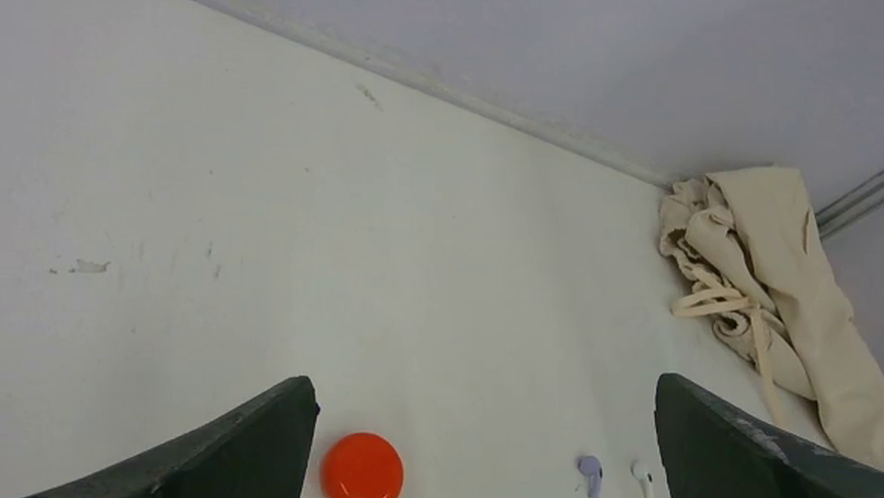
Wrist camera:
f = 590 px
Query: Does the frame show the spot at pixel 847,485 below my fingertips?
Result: yes
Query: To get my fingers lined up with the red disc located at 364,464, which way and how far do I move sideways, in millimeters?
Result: left by 72 mm
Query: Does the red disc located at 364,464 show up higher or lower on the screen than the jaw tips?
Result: lower
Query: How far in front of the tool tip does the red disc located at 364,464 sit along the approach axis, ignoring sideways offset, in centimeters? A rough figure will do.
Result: 7 cm
